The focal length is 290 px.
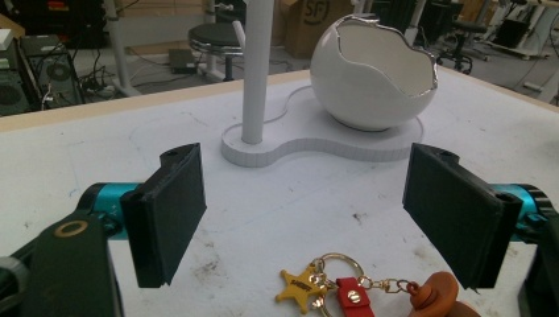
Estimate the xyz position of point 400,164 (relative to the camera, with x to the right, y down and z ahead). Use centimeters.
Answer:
(12.6, 0.6, 29.8)

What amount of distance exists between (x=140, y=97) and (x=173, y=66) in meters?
1.843

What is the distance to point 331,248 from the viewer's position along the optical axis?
20.2cm

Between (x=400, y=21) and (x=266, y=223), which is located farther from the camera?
(x=400, y=21)

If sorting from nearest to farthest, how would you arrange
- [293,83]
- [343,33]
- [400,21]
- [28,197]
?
[28,197]
[343,33]
[293,83]
[400,21]

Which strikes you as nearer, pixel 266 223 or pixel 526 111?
pixel 266 223

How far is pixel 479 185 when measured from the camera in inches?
2.93

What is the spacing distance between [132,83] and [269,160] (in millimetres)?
1881

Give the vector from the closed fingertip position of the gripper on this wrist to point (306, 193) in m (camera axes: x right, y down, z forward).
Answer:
(0.013, 0.022, 0.132)

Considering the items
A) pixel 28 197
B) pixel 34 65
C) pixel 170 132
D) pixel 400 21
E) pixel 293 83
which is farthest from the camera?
pixel 400 21

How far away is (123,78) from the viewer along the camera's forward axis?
1614 mm

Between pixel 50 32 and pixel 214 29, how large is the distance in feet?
5.785

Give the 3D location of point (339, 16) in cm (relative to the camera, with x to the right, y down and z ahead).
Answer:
(53.5, -127.3, 255.4)

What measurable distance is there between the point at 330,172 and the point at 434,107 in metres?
0.266

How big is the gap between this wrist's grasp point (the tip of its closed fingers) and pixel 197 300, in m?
0.104

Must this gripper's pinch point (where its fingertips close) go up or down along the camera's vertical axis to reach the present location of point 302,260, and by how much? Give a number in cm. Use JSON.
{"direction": "down", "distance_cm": 6.1}

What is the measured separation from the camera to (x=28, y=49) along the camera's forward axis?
123.7 centimetres

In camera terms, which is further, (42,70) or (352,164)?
(42,70)

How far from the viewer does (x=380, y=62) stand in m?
0.347

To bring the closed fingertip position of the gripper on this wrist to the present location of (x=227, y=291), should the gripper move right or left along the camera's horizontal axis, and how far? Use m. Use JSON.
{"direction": "left", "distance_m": 0.040}

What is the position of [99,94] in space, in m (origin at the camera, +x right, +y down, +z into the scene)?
(-1.036, -0.369, 1.633)

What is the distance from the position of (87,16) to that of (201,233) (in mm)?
2624

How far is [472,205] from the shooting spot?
7.4 centimetres

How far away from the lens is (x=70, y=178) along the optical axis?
0.740 ft

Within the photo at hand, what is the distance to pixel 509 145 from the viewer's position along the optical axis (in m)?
0.361

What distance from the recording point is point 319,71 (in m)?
0.291

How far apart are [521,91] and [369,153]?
3316 millimetres
